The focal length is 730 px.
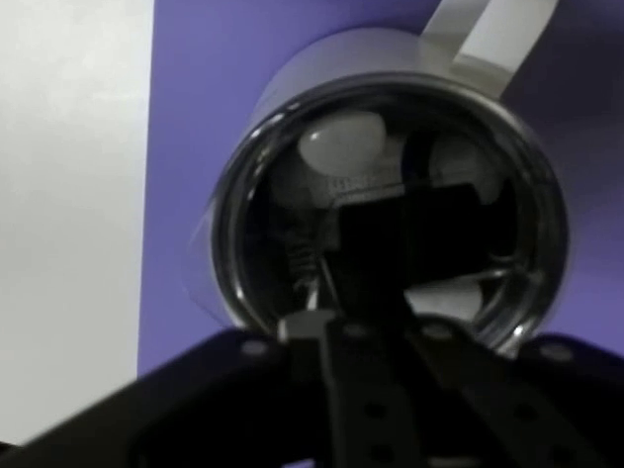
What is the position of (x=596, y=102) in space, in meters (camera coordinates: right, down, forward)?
(0.098, -0.046, 0.265)

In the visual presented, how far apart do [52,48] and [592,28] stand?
0.190 metres

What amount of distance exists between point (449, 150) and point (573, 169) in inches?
4.41

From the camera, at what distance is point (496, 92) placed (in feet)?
0.582

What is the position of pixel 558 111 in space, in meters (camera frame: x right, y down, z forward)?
(0.085, -0.043, 0.266)

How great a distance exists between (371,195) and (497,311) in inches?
1.69

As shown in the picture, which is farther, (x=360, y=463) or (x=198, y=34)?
(x=198, y=34)

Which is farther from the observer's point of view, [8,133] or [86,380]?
[86,380]

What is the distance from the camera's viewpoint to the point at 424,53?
19.9 cm

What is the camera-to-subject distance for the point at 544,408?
0.342 feet

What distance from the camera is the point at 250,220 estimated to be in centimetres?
18.2

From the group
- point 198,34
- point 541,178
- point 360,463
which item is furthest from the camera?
point 198,34

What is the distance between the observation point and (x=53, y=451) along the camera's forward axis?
3.61 inches

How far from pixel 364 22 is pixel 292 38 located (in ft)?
0.084

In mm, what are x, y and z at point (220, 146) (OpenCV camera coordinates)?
(-35, -33, 273)

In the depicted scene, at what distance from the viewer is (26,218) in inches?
11.30

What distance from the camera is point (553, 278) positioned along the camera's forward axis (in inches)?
7.05

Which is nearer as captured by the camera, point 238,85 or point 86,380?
point 238,85

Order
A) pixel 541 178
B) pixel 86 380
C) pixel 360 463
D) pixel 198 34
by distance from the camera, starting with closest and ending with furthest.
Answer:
pixel 360 463 → pixel 541 178 → pixel 198 34 → pixel 86 380

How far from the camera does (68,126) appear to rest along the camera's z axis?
27.2 cm

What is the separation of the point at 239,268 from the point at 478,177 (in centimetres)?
6.2

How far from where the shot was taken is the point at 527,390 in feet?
0.353
